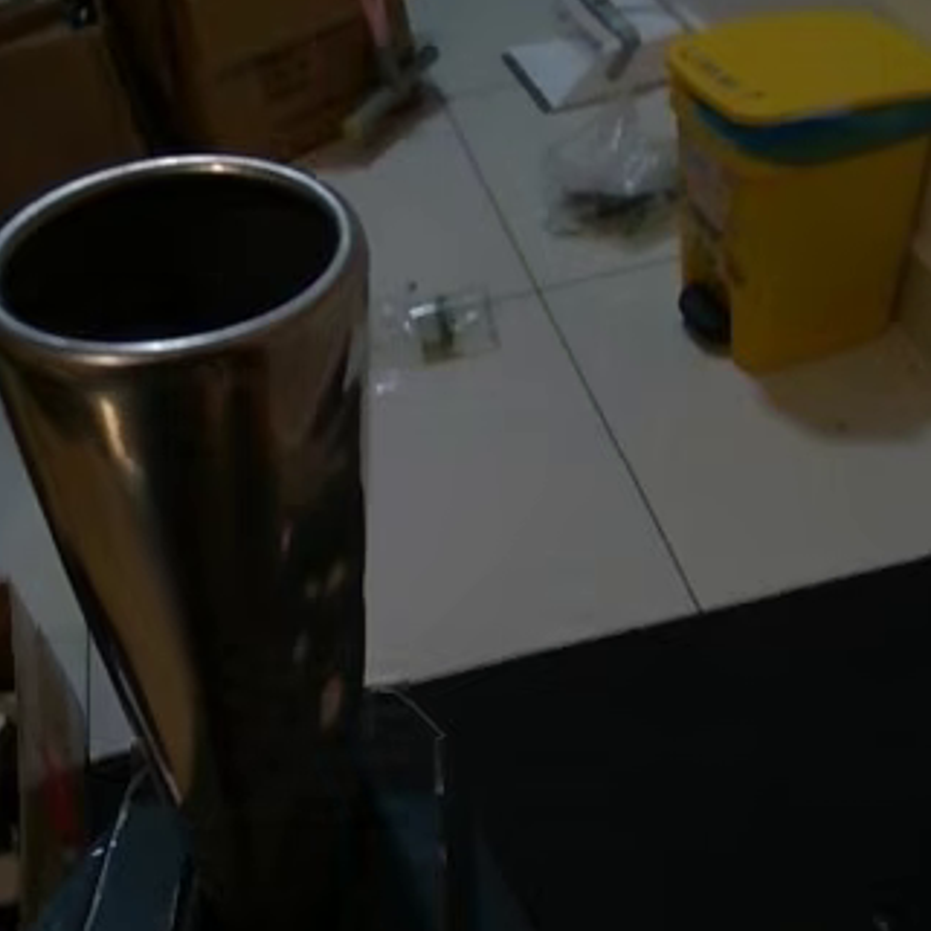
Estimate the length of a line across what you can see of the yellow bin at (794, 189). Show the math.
True size ≈ 21.5 cm
Endpoints: (686, 195), (920, 184)
Apparent size = √((920 - 686)² + (195 - 184)²) = 234 px
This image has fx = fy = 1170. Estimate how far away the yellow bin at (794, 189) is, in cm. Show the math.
Depth = focal length · true size / apparent size = 1170 · 21.5 / 234 = 107.5 cm
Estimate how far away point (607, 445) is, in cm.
116.2
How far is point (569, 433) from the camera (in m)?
1.181
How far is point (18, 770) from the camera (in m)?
0.840
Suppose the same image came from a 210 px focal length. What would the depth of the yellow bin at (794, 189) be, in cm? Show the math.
Depth = focal length · true size / apparent size = 210 · 21.5 / 234 = 19.3 cm
